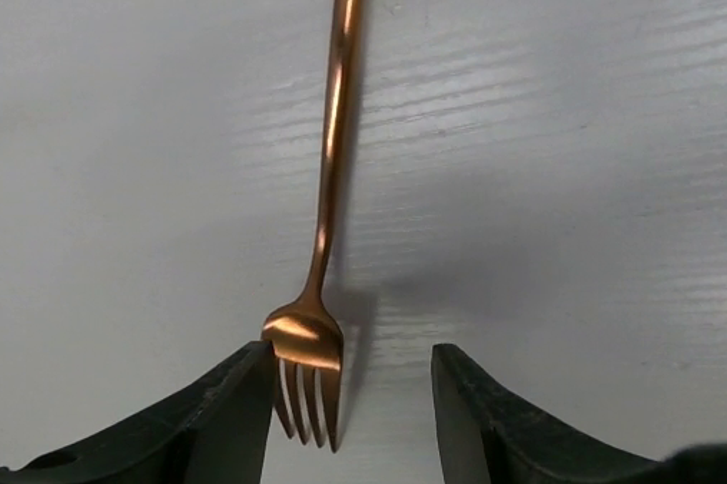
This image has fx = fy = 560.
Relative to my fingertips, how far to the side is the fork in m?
0.014 meters left
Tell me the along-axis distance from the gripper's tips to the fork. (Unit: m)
about 0.013 meters
